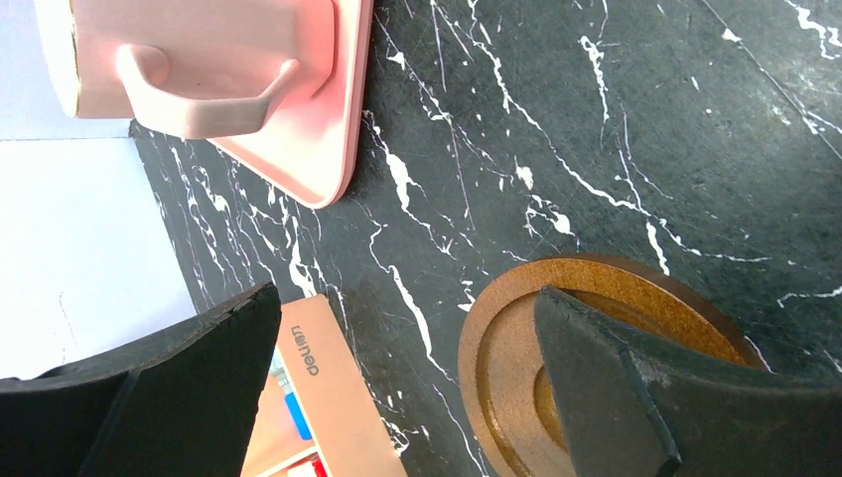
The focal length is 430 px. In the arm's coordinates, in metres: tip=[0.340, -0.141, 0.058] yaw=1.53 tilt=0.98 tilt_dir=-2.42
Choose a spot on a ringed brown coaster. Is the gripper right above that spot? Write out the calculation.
Ringed brown coaster: pixel (506, 392)
Going straight down, the gripper lands at: (482, 268)
Error right in the picture: about 0.020 m
Error up in the picture: about -0.046 m
Picture right, in the arm's axes = (cos(yaw), sin(yaw)) = (cos(1.53), sin(1.53)) = (0.041, 0.999)
Picture up, in the arm's axes = (-sin(yaw), cos(yaw)) = (-0.999, 0.041)
Move = error right * picture right + error up * picture up = 0.020 * (0.041, 0.999) + (-0.046) * (-0.999, 0.041) = (0.047, 0.018) m
Target = tip + move = (0.340, -0.141) + (0.047, 0.018) = (0.387, -0.123) m
Distance to move = sqrt(0.047^2 + 0.018^2) = 0.050 m
Lined up (within 0.02 m)? 0.050 >= 0.02, so no
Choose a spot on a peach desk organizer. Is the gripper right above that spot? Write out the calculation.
Peach desk organizer: pixel (351, 446)
Going straight down, the gripper lands at: (482, 268)
Error right in the picture: about -0.067 m
Error up in the picture: about -0.114 m
Picture right, in the arm's axes = (cos(yaw), sin(yaw)) = (cos(1.53), sin(1.53)) = (0.041, 0.999)
Picture up, in the arm's axes = (-sin(yaw), cos(yaw)) = (-0.999, 0.041)
Move = error right * picture right + error up * picture up = -0.067 * (0.041, 0.999) + (-0.114) * (-0.999, 0.041) = (0.111, -0.072) m
Target = tip + move = (0.340, -0.141) + (0.111, -0.072) = (0.451, -0.213) m
Distance to move = sqrt(0.111^2 + (-0.072)^2) = 0.132 m
Lined up (within 0.02 m)? 0.132 >= 0.02, so no
